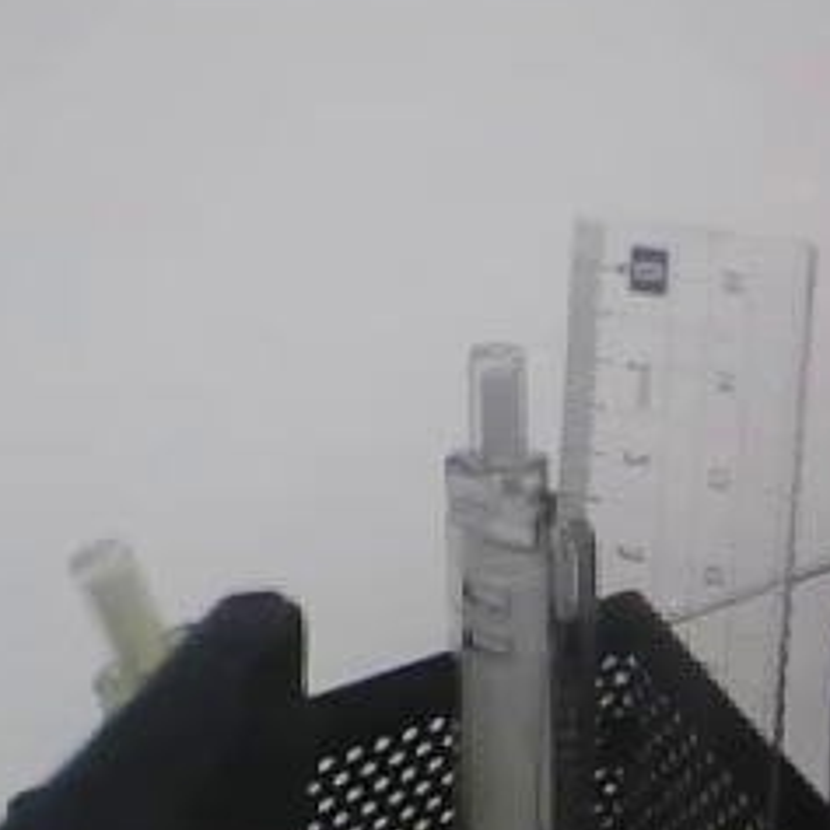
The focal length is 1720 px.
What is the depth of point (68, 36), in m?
0.611
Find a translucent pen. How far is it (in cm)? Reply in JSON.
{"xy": [495, 698], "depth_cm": 17.5}
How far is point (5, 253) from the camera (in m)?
0.474
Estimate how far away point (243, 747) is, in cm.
9.8
